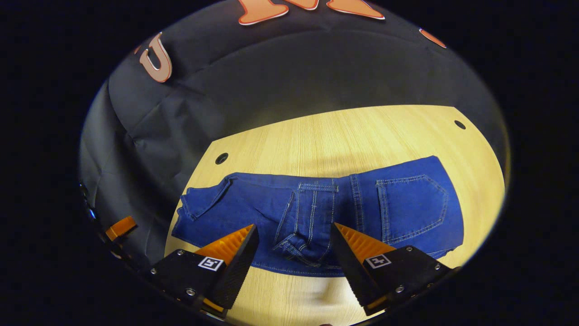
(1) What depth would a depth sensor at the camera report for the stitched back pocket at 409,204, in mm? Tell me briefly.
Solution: About 126 millimeters from the camera.
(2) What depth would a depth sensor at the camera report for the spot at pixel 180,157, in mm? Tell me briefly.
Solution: About 505 millimeters from the camera.
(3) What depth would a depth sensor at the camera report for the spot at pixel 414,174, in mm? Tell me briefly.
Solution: About 150 millimeters from the camera.
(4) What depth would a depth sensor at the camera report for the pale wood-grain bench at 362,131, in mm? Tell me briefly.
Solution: About 296 millimeters from the camera.
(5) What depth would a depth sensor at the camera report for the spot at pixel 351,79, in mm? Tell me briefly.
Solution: About 287 millimeters from the camera.
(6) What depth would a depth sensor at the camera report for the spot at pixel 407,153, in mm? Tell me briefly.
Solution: About 217 millimeters from the camera.
